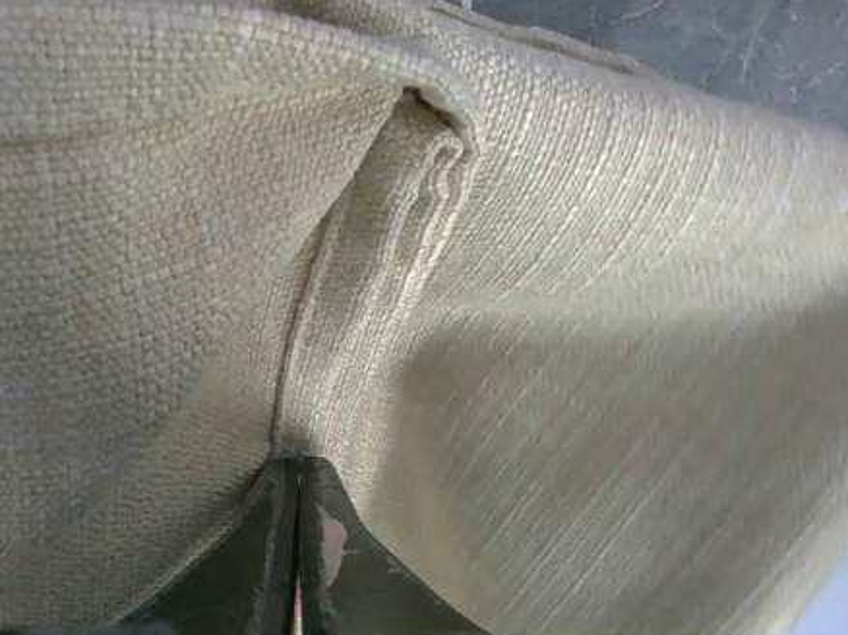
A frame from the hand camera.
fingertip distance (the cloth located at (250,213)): 5.9 cm
